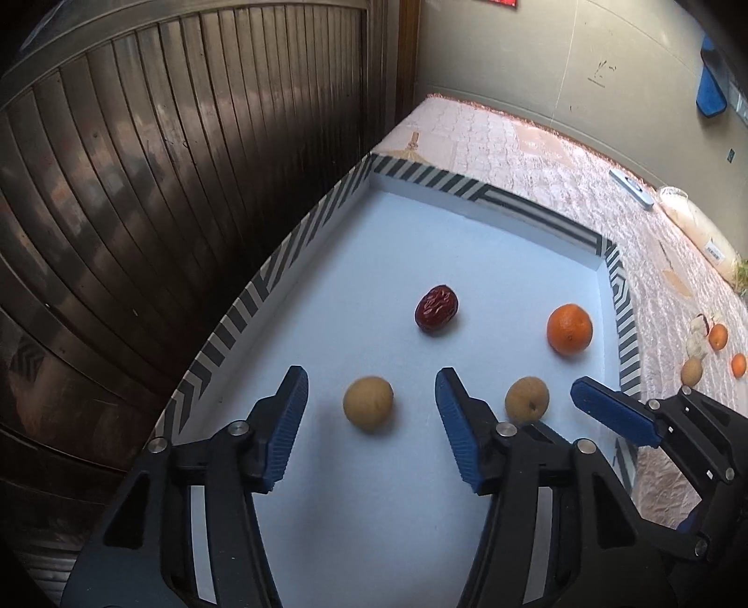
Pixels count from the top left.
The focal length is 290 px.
How broad is the red date? In inches, please. 1.1 inches
Tell me the distance from the viewpoint to the red date. In inches, please. 5.9 inches
